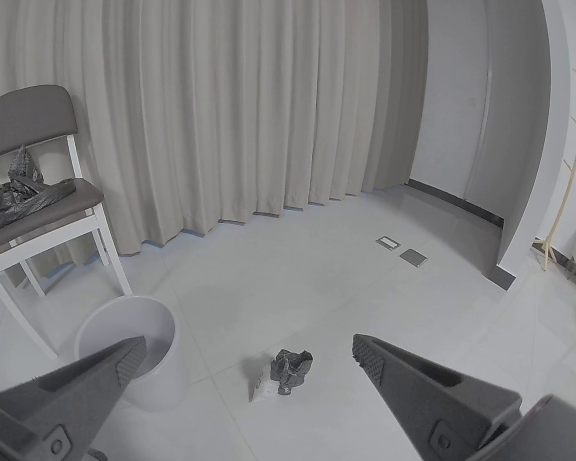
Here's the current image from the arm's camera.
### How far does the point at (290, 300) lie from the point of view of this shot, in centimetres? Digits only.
78.8

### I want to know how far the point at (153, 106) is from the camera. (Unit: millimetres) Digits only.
667

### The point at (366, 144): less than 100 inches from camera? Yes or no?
yes

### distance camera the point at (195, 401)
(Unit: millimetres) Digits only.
427

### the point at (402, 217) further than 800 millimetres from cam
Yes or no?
yes

